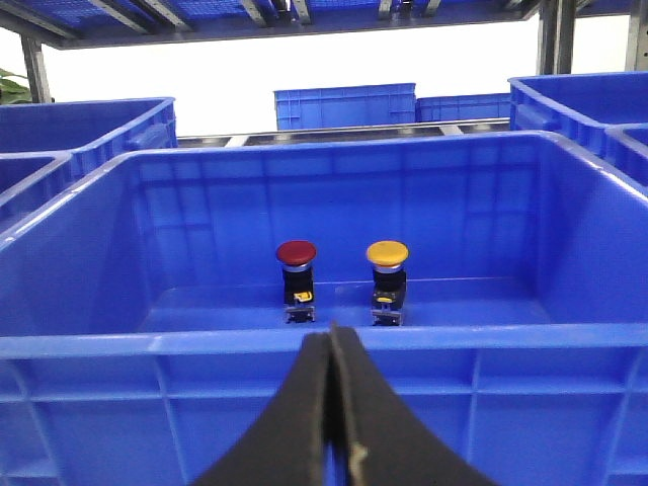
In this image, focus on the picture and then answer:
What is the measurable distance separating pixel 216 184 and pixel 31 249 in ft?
0.65

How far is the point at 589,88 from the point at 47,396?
32.54 inches

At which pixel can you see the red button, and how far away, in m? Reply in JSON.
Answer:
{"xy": [296, 254], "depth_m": 0.472}

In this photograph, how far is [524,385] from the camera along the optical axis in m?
0.22

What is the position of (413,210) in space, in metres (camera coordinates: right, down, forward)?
(0.096, -0.022, 0.517)

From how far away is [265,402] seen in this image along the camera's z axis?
9.14 inches

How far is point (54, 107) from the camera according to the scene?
2.744 ft

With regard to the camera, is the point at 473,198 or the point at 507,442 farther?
the point at 473,198

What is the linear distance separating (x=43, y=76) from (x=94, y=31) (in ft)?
0.95

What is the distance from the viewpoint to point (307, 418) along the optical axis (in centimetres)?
7.7

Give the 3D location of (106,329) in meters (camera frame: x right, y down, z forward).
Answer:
(-0.188, 0.086, 0.441)

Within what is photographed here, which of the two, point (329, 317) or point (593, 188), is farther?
point (329, 317)

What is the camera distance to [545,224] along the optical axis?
0.48m

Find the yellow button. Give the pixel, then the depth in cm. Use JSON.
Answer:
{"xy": [387, 252], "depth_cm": 45.8}

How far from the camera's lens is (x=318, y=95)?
1535mm

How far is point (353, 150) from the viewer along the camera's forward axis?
0.49 meters

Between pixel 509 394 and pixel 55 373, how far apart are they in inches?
8.04

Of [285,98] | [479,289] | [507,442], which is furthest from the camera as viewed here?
[285,98]

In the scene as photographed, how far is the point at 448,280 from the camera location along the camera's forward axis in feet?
1.79
